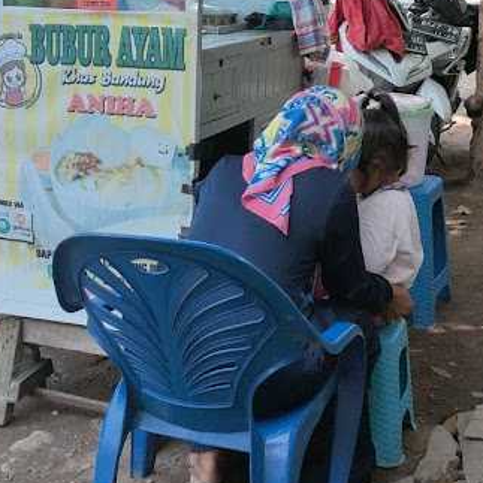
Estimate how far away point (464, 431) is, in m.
3.422
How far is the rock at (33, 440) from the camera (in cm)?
345.1
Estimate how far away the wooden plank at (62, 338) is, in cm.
355.5
